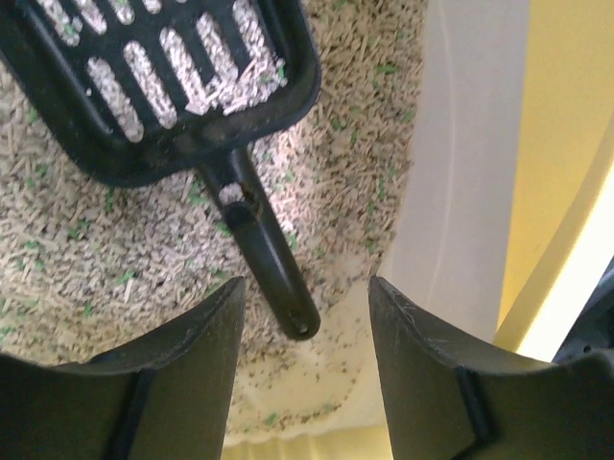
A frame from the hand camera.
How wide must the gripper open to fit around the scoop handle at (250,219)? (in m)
0.020 m
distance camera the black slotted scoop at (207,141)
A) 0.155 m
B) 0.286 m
A) 0.155 m
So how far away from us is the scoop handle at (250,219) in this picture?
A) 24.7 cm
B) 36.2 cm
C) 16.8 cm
C) 16.8 cm
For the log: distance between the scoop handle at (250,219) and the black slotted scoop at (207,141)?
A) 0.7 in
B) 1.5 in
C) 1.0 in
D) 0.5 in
B) 1.5 in
